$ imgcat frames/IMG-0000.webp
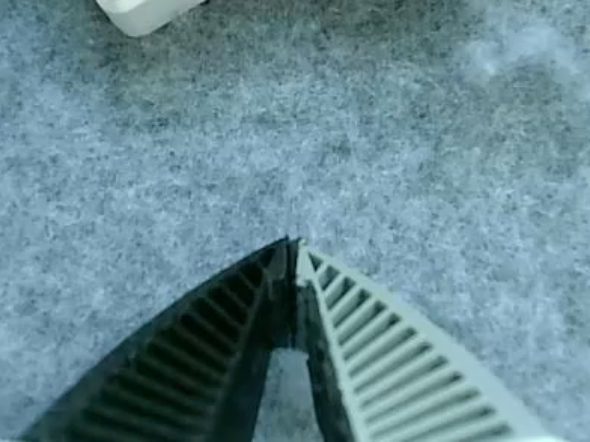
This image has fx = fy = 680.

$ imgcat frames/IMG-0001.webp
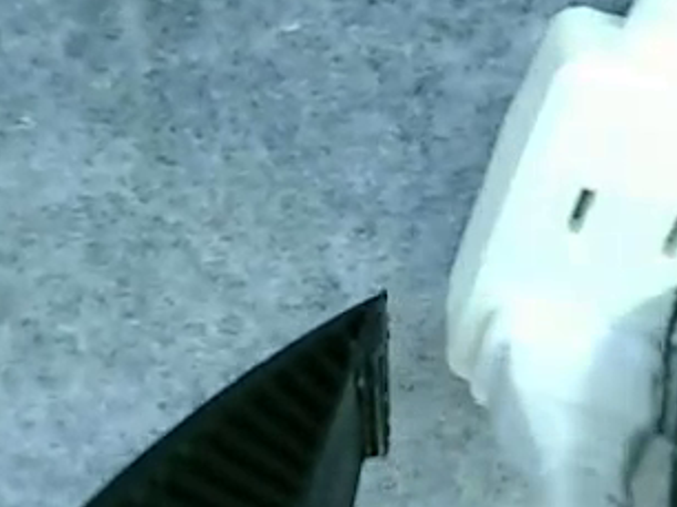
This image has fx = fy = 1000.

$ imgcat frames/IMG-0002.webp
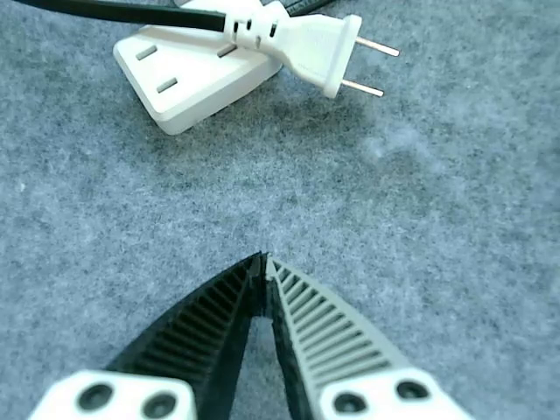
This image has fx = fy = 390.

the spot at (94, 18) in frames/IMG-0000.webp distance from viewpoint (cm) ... 13.4
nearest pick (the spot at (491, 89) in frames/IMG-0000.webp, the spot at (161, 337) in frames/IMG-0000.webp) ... spot at (161, 337) in frames/IMG-0000.webp
